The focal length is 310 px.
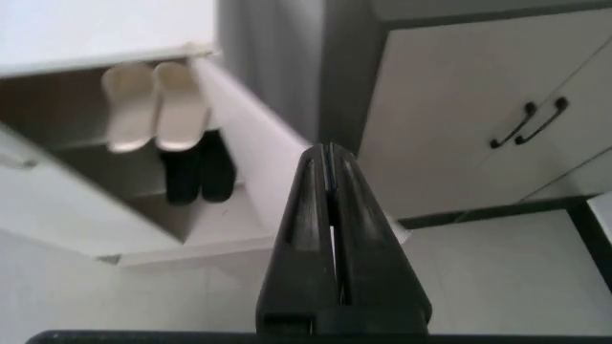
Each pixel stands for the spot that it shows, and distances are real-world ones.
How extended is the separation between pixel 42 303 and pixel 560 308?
1651 mm

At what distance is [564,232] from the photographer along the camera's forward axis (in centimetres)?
105.2

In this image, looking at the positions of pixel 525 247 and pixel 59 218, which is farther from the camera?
pixel 525 247

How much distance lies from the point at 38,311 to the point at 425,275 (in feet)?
4.12

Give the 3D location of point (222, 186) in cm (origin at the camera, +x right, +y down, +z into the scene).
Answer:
(-19.2, 3.7, 74.6)

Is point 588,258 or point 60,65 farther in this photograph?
point 588,258

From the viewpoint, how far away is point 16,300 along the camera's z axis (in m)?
1.03

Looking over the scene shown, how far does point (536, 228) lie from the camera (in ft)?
3.44

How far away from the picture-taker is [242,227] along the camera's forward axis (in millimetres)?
925

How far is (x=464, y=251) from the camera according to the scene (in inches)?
40.13

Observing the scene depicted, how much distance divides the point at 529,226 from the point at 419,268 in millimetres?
419

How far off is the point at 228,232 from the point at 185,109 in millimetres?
464

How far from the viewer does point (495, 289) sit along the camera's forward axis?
97.5 cm

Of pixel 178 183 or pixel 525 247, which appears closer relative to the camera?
pixel 178 183

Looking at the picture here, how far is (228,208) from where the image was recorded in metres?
0.95

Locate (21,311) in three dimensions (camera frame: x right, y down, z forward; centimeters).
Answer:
(-91.4, 46.0, 101.5)

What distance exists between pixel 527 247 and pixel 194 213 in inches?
42.69

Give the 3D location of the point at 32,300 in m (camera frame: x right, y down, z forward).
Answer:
(-0.891, 0.428, 1.026)

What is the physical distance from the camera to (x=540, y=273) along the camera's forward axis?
3.247ft

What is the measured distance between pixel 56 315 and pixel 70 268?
145mm

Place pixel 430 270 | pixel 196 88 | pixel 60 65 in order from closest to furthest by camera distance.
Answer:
1. pixel 60 65
2. pixel 196 88
3. pixel 430 270

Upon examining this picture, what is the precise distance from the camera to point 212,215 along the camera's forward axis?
3.098ft

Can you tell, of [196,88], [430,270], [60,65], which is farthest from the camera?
[430,270]
